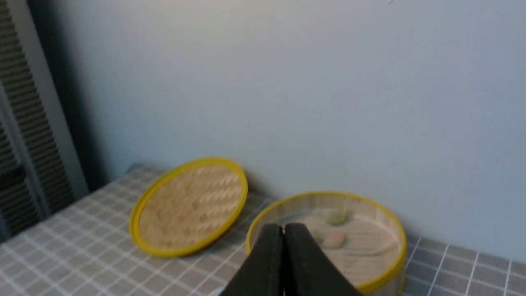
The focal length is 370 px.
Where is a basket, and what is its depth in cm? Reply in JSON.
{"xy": [329, 194], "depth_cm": 73.2}
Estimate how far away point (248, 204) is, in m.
0.88
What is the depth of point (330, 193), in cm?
73.3
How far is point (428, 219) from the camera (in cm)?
67.5
